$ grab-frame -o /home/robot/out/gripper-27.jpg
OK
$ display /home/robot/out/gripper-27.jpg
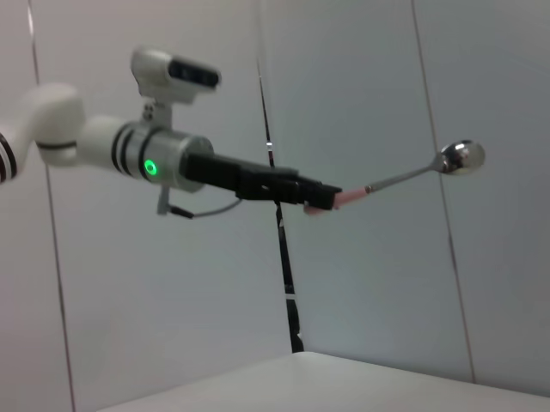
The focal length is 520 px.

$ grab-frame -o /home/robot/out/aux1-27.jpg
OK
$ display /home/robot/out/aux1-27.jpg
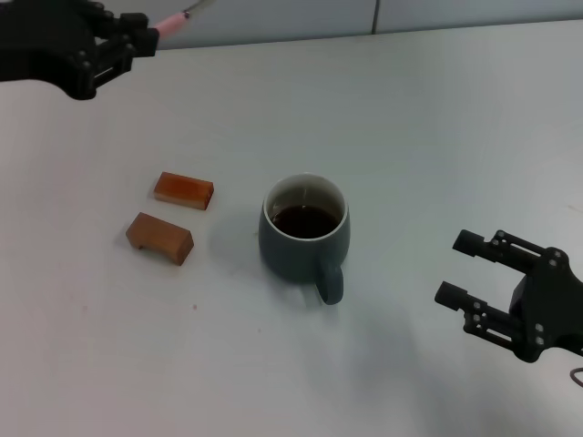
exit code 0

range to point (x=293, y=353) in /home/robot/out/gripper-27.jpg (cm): 102.4
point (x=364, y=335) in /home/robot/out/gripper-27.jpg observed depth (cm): 88.6
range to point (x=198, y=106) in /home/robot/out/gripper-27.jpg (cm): 97.2
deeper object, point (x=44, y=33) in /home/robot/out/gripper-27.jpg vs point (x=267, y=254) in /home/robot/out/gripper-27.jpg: point (x=267, y=254) in /home/robot/out/gripper-27.jpg
